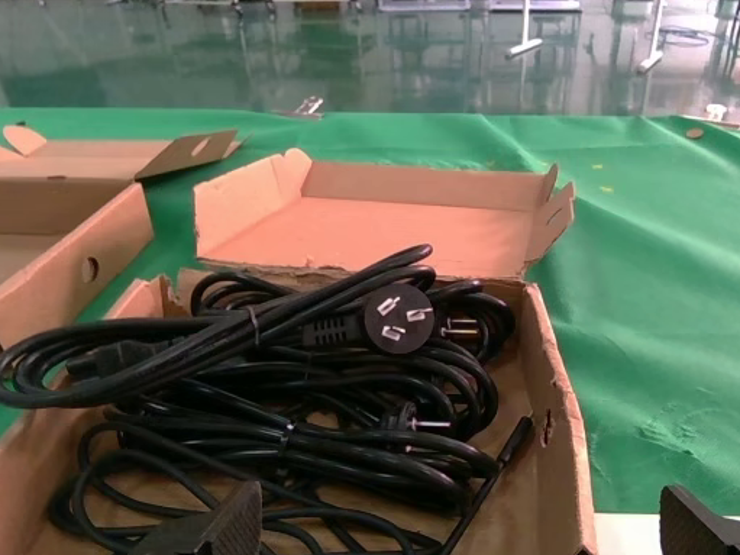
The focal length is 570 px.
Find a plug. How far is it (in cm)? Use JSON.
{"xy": [398, 312], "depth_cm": 30.0}
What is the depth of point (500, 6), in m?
4.298
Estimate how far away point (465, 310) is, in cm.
34.9
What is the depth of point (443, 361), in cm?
31.9
